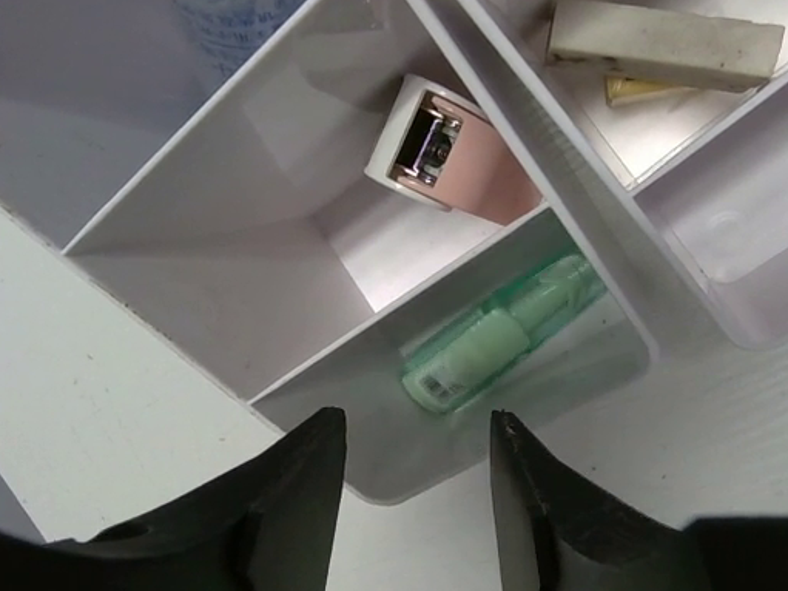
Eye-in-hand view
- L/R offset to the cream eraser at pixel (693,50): right by 6.6 cm
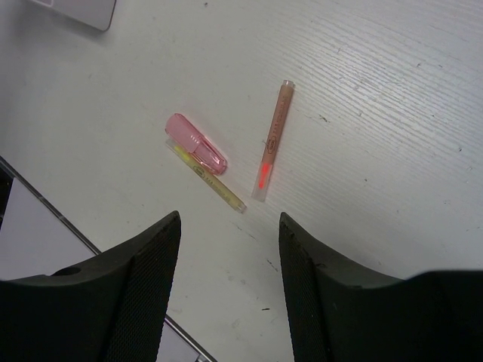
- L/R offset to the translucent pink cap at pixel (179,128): left by 6.3 cm
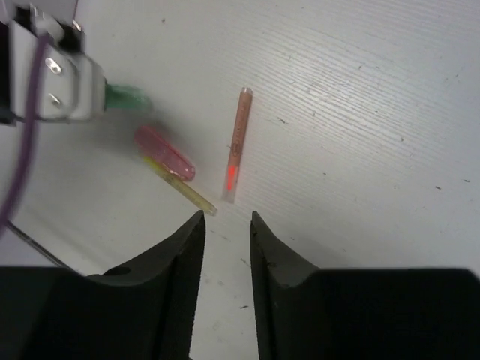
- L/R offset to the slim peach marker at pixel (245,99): right by 1.1 cm
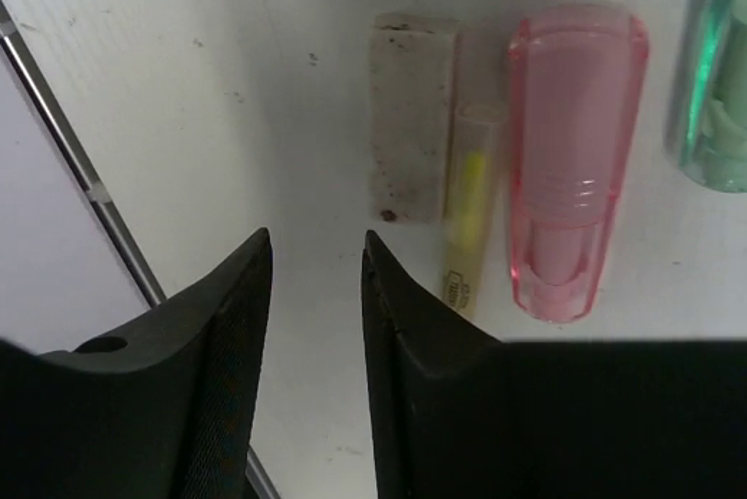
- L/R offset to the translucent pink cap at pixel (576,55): right by 5.4 cm
